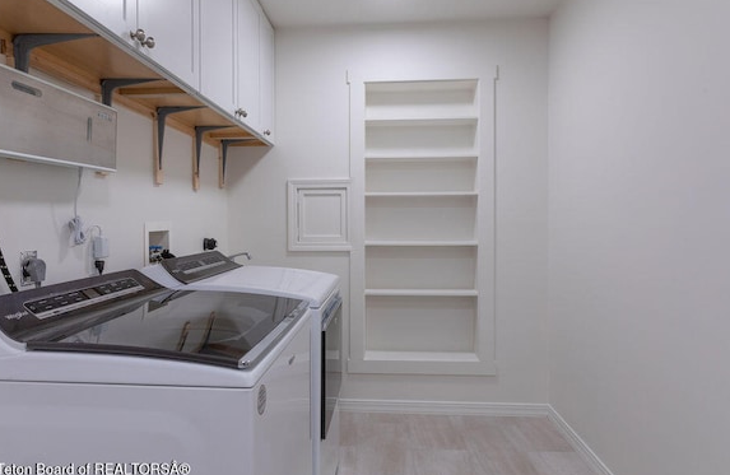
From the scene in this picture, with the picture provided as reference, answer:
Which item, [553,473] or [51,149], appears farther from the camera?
[553,473]

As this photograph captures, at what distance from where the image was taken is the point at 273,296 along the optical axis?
4.90 ft

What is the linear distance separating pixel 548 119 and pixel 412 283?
55.6 inches

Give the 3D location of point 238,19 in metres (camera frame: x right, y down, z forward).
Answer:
(-0.65, -1.11, 2.05)

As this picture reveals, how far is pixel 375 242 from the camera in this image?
9.04 ft

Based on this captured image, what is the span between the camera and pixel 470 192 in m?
2.74

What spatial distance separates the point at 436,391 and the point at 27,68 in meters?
2.65

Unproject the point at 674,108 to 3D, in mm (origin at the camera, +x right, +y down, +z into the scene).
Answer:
(1147, -479, 1543)

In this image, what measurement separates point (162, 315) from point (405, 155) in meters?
1.94

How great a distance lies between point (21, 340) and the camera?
862 mm

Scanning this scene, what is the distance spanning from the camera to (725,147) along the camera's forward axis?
1319mm

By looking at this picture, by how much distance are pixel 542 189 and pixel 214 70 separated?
2094mm

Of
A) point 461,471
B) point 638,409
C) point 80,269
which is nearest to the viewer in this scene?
point 80,269

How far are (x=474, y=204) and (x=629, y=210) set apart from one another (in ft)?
3.64

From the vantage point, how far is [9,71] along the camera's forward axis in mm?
965

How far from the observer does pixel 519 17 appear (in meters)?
2.65

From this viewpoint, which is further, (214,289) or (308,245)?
(308,245)

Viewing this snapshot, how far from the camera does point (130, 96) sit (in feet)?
5.31

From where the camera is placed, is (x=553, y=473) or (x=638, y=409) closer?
(x=638, y=409)

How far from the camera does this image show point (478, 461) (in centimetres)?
222

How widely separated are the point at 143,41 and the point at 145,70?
24 cm

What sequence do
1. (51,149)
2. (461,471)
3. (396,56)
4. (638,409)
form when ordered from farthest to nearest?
(396,56), (461,471), (638,409), (51,149)

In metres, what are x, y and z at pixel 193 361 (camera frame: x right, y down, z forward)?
(-0.35, 0.25, 0.82)
